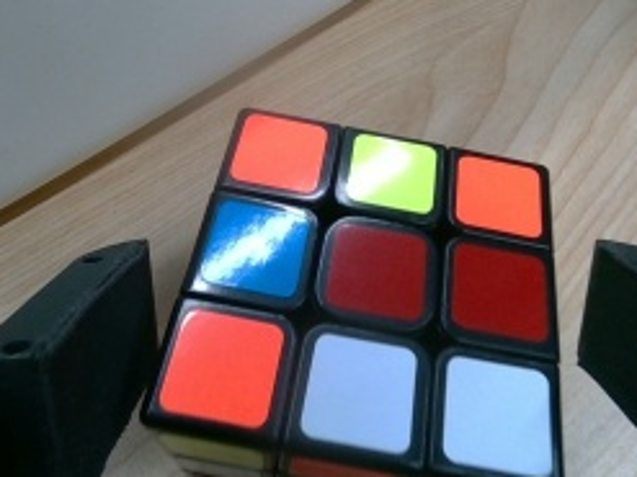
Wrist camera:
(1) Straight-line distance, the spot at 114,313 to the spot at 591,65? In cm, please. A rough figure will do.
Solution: Looks like 19 cm.
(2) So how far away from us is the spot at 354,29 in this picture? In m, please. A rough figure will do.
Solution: I'd say 0.20 m.
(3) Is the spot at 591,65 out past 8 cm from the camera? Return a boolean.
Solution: True
